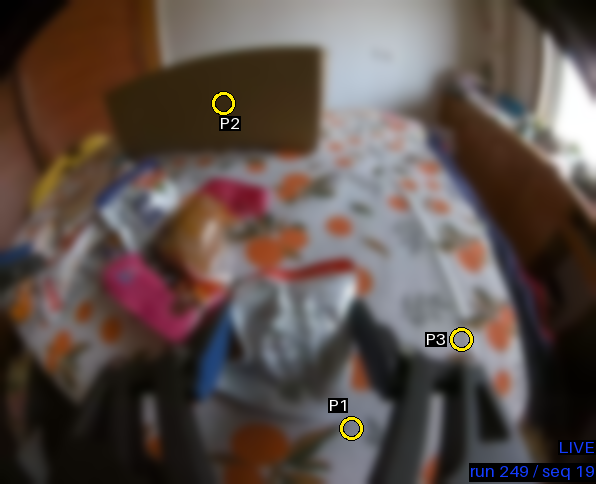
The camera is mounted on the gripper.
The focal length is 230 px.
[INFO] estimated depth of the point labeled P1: 8.0cm
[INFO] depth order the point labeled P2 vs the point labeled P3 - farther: the point labeled P2
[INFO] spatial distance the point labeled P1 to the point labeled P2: 29.0cm
